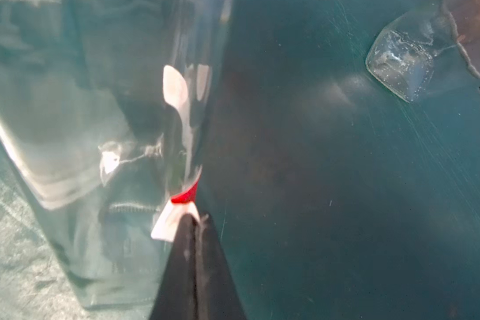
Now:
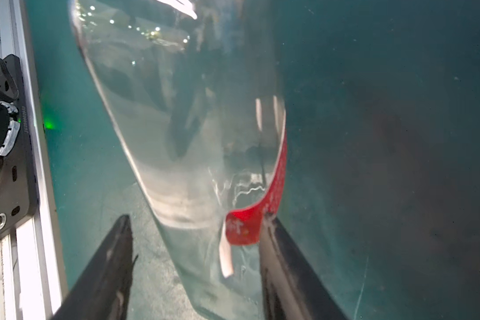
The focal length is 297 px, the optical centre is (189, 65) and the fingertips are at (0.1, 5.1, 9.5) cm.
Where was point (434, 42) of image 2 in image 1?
[265, 16]
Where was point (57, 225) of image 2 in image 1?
out of view
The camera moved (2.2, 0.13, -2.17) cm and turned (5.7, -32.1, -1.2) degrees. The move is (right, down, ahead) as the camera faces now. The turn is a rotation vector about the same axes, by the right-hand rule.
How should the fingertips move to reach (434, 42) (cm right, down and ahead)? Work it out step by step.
In image 1: (265, 16)
Lens distortion: small
Without the rotation = (265, 16) rotated by (-5.7, 32.1, 1.2) degrees = (500, 38)
Disparity in x = 500 - 434 = 66 px
Pixels from centre = 500 - 189 = 311 px
Depth = (focal length * move right - pixels from centre * move ahead) / disparity = (297 * 2.2 - 311 * (-2.17)) / 66 = (653.4 - (-674.87)) / 66 = 1328.27 / 66 = 20.1 cm
Right of the camera: about 16.6 cm
Down from the camera: about -1.4 cm
Offset = (right, down, depth) - fingertips = (16.6, -1.4, 20.1) - (0.1, 5.1, 9.5) = (16.5, -6.5, 10.6) cm
Would closing now pinch that exact spot? no
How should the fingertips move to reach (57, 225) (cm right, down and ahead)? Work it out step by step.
In image 1: out of view, so can't triangulate
Depth: about 27.5 cm
Right of the camera: about -12.3 cm
Down from the camera: about 13.9 cm
Offset = (right, down, depth) - fingertips = (-12.3, 13.9, 27.5) - (0.1, 5.1, 9.5) = (-12.4, 8.8, 18.0) cm
Would closing now pinch that exact spot? no
